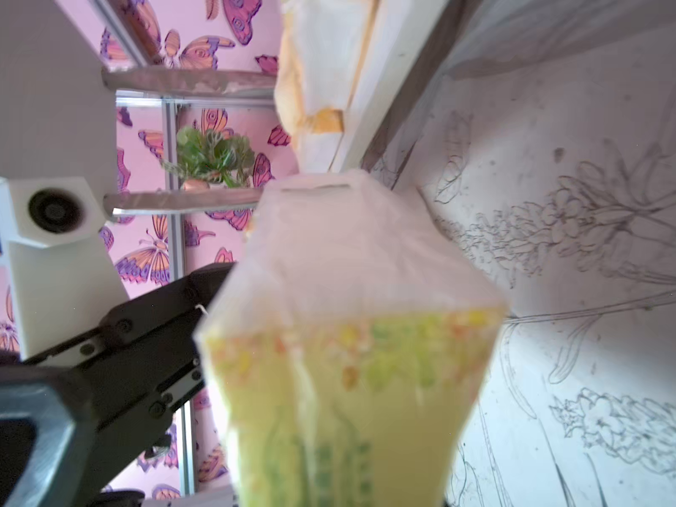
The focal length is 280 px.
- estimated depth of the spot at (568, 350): 0.131 metres.
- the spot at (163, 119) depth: 0.746 metres.
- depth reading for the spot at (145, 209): 0.368 metres.
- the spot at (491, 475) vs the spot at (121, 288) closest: The spot at (491, 475).
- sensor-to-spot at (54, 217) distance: 0.148 metres.
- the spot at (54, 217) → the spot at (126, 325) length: 0.060 metres.
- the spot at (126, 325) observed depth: 0.153 metres.
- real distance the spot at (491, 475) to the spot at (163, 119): 0.910 metres.
